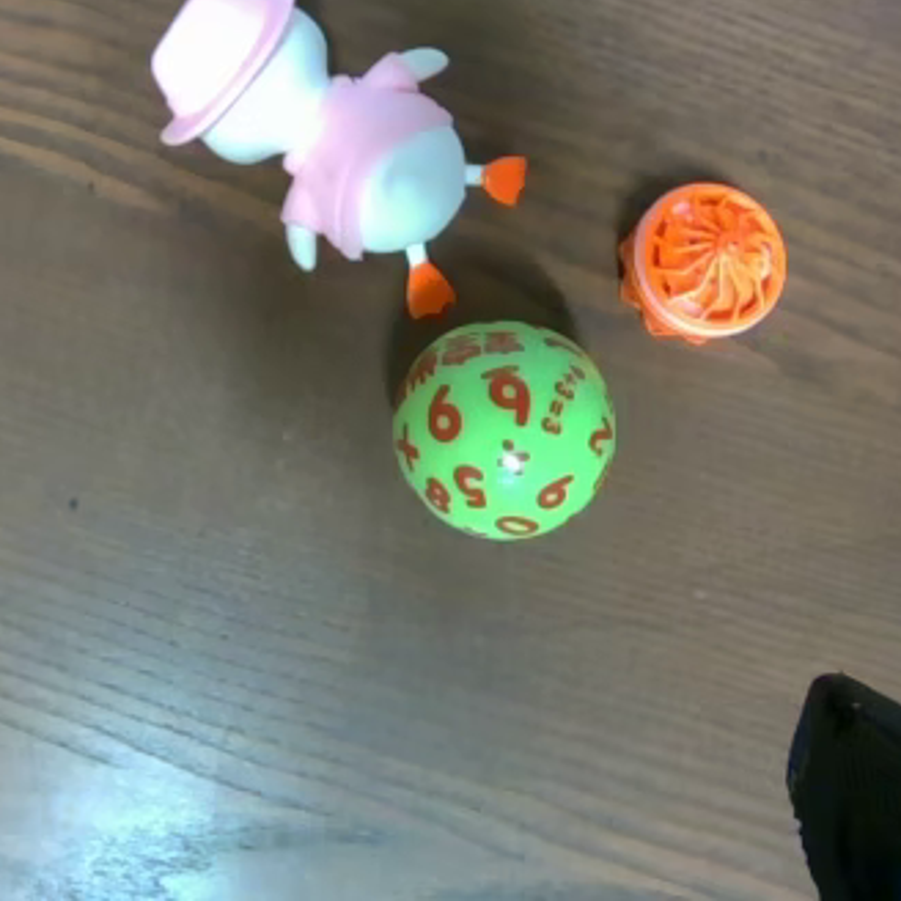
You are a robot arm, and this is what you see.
is the green ball thinner than 5 centimetres across
Yes or no?
Answer:
no
How far from the camera would you say the orange toy is? A rough figure will do. Write numbers in words.
Answer:
twenty-nine centimetres
From this photo, how wide is the orange toy? A rough figure will do. Write numbers in words.
Answer:
five centimetres
Calculate the distance from the pink duck near [336, 133] to the orange toy near [704, 262]. A rough figure will do. Write numbers in words.
Answer:
thirteen centimetres
Find the distance between the pink duck and the camera. A rough figure will do. Write numbers in words.
Answer:
twenty-eight centimetres
